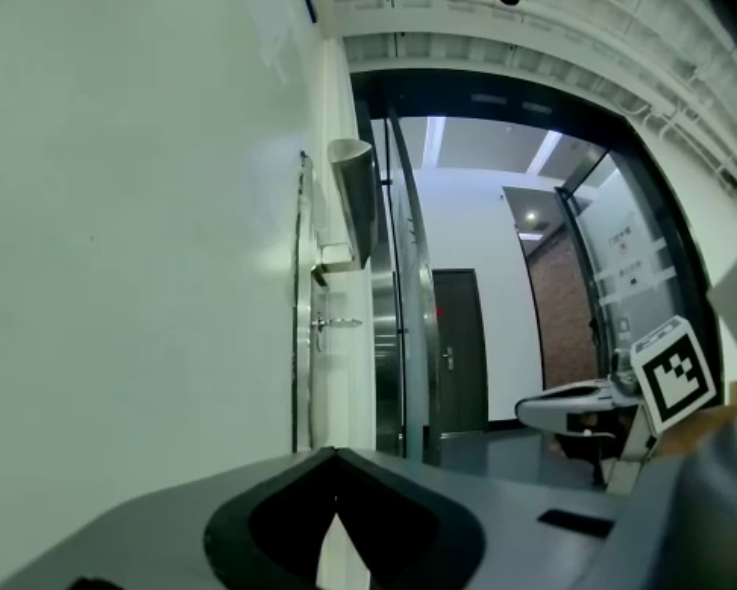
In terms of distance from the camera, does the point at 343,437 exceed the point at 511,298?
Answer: No.
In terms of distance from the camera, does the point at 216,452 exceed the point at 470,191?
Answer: No.
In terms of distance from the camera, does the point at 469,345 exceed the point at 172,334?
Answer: Yes.
